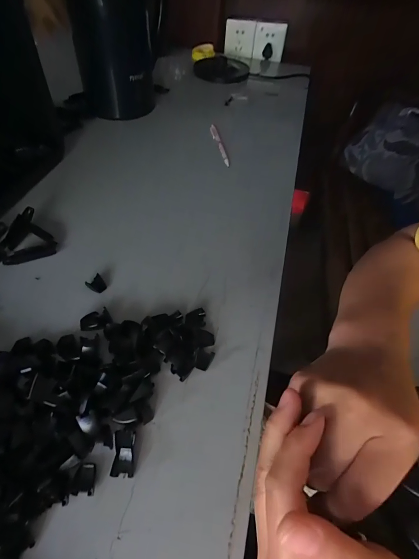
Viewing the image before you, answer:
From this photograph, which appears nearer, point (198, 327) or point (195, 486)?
point (195, 486)

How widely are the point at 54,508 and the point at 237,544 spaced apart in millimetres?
147

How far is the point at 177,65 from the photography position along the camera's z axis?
817mm

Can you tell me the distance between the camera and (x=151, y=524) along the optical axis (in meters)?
0.229

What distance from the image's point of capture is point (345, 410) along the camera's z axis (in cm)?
16.3

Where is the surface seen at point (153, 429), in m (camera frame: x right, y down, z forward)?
(-0.053, 0.139, 0.270)

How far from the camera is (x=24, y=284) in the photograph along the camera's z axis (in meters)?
0.362

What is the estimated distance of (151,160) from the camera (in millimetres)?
753

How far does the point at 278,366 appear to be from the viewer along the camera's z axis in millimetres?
932

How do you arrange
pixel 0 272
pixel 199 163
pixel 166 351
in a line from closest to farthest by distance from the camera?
pixel 166 351, pixel 0 272, pixel 199 163

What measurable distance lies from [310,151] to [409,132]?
287 mm

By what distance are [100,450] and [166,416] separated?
6.4cm

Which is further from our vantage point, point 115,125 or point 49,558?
point 115,125

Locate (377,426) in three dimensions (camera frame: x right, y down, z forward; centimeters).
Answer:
(8.6, 7.6, 15.6)

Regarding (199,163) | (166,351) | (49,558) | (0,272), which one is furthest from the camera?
(199,163)

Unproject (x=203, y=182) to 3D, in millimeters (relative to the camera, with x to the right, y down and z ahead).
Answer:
(-19, -257, 826)

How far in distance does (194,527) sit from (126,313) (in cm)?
21.3

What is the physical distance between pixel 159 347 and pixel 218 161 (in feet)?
2.097

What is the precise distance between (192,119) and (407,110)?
612mm

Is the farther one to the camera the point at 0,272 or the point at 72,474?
the point at 0,272

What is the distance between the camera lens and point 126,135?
69.0cm

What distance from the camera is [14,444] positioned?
0.239 meters

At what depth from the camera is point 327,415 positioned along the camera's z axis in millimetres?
168
